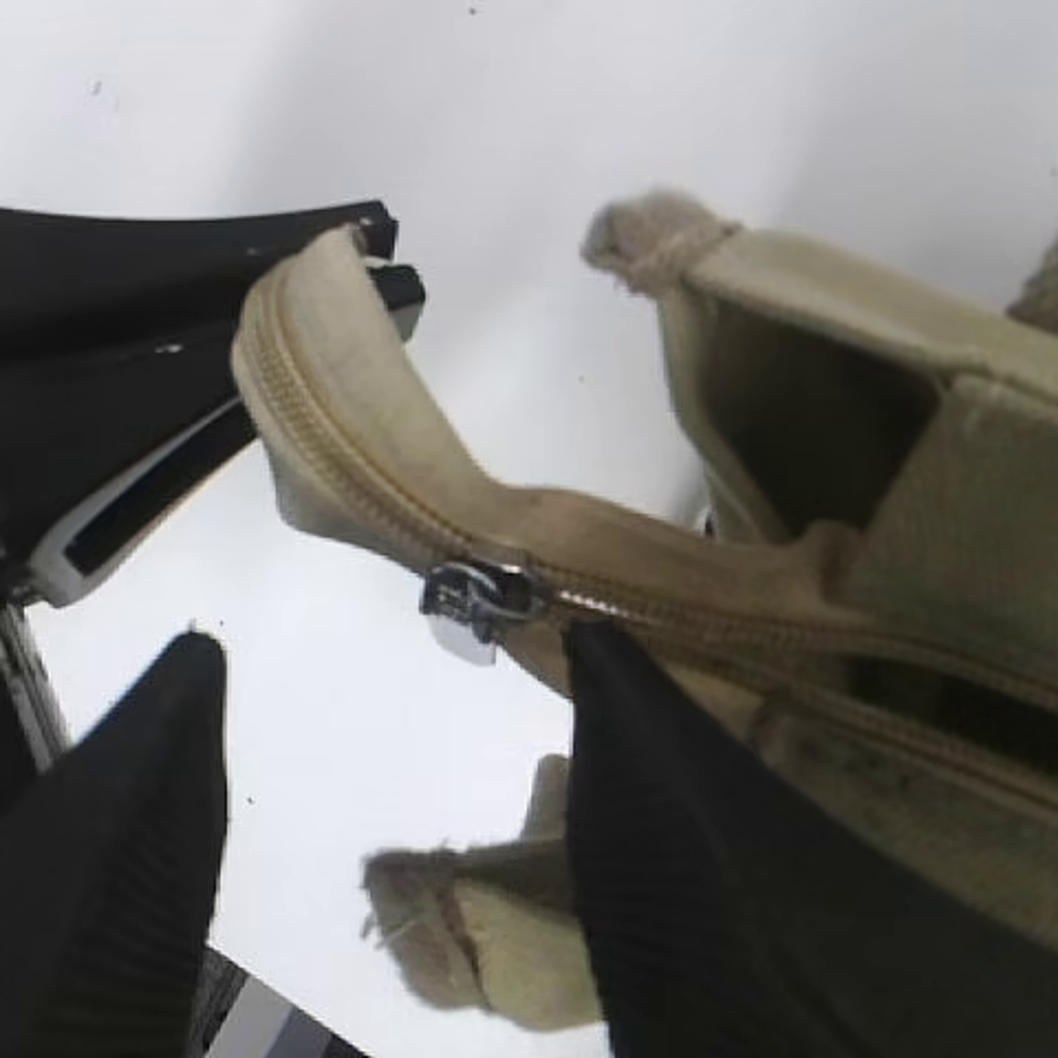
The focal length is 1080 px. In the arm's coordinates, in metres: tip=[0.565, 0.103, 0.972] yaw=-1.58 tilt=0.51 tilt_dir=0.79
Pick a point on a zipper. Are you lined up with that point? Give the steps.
Zipper: at (360, 472)
Going straight down, the gripper lands at: (641, 524)
Gap right in the picture ≈ -0.004 m
Gap up in the picture ≈ 0.027 m
Picture right, in the arm's axes = (cos(yaw), sin(yaw)) = (cos(-1.58), sin(-1.58)) = (-0.009, -1.000)
Picture up, in the arm's axes = (-sin(yaw), cos(yaw)) = (1.000, -0.009)
Move = gap right × picture right + gap up × picture up = -0.004 × (-0.009, -1.000) + 0.027 × (1.000, -0.009) = (0.027, 0.004) m
New position = tip + move = (0.565, 0.103) + (0.027, 0.004) = (0.592, 0.107) m
Length of the move = √(0.027² + 0.004²) = 0.027 m
Lined up (within 0.02 m)? 0.027 ≥ 0.02, so no
